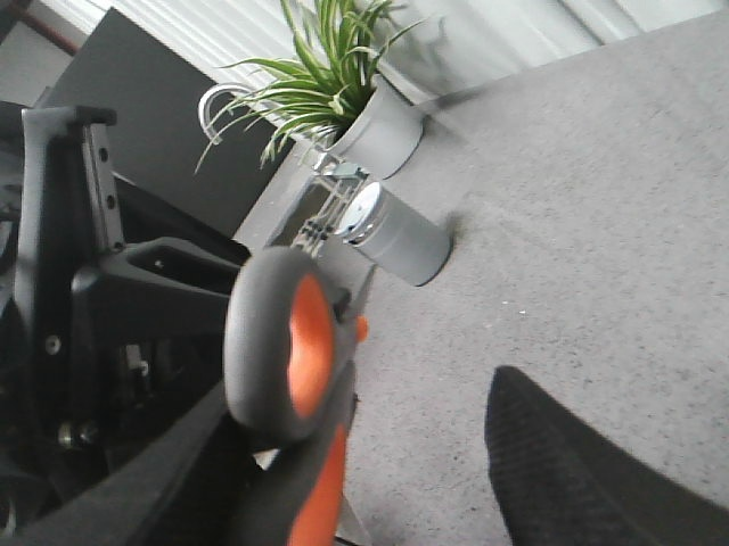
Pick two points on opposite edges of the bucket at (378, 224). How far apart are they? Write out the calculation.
Real size ≈ 14.7 cm
Edge pixels: (349, 203), (439, 269)
Apparent size = √((439 − 349)² + (269 − 203)²) = 112 px
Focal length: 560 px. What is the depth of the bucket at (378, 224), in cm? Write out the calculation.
Distance = focal length × real size ÷ apparent size = 560 × 14.7 ÷ 112 = 73.5 cm
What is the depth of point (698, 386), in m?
0.362
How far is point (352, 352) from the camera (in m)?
0.172
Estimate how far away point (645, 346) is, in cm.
41.2
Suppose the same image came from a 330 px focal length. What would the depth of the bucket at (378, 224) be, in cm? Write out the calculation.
Distance = focal length × real size ÷ apparent size = 330 × 14.7 ÷ 112 = 43.3 cm
